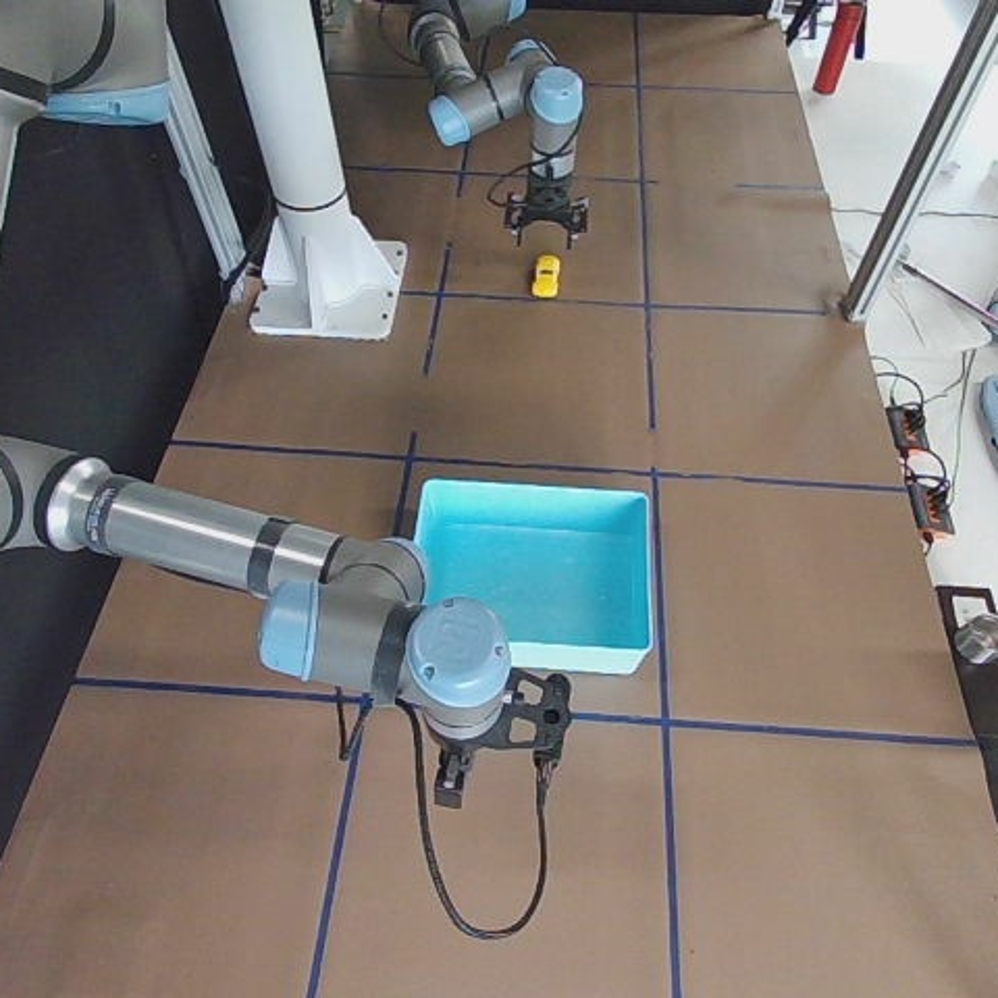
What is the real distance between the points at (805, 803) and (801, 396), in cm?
68.7
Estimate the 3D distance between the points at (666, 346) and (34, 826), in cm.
118.9
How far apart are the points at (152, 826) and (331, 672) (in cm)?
53.4
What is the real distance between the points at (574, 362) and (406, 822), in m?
0.813
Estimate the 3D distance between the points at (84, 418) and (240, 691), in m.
0.504
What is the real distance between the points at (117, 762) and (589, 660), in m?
0.619
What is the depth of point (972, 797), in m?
0.954
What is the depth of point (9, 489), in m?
0.688
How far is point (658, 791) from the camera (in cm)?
95.6
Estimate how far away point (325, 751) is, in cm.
99.0
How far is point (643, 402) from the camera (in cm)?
132.8
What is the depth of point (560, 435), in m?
1.283
